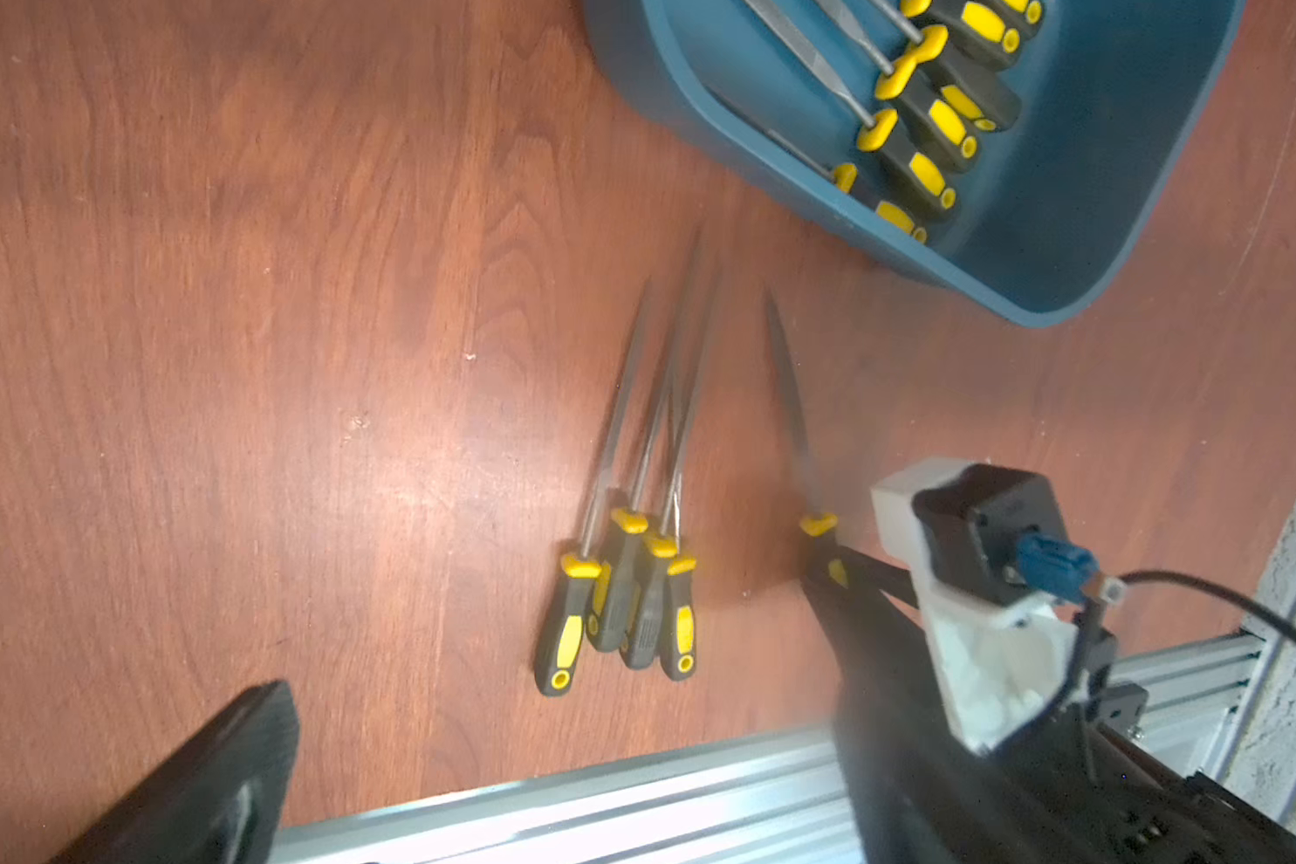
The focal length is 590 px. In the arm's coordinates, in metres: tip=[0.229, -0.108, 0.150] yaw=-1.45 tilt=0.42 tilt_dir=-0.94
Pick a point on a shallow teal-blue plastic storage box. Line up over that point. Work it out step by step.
Shallow teal-blue plastic storage box: pixel (1159, 55)
Where the gripper would land: (435, 405)
Gap right in the picture ~ 0.283 m
Gap up in the picture ~ 0.121 m
Picture right, in the arm's axes = (cos(yaw), sin(yaw)) = (cos(-1.45), sin(-1.45)) = (0.121, -0.993)
Picture up, in the arm's axes = (-sin(yaw), cos(yaw)) = (0.993, 0.121)
Move = gap right * picture right + gap up * picture up = 0.283 * (0.121, -0.993) + 0.121 * (0.993, 0.121) = (0.154, -0.266) m
New position = tip + move = (0.229, -0.108) + (0.154, -0.266) = (0.383, -0.374) m
Length of the move = sqrt(0.154**2 + (-0.266)**2) = 0.307 m
Lined up before moving (within 0.02 m)? 0.307 >= 0.02, so no
